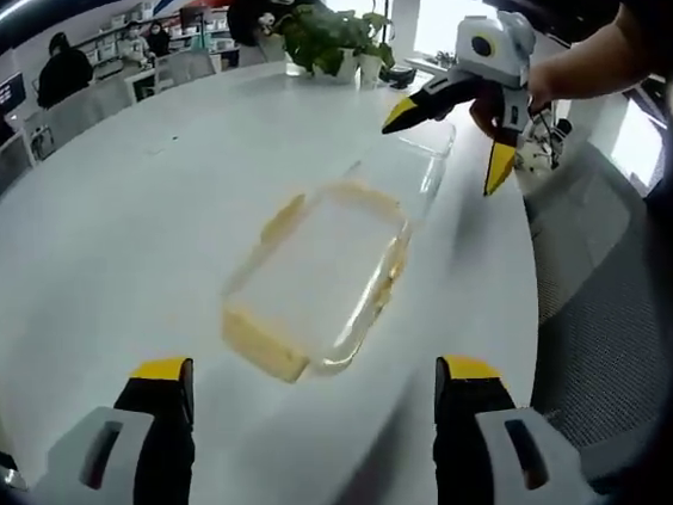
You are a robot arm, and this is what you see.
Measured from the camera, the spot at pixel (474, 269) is 22.5 centimeters away.
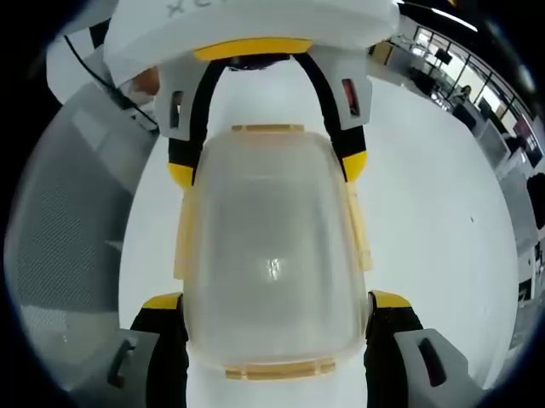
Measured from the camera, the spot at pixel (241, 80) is 32.2 centimeters away.
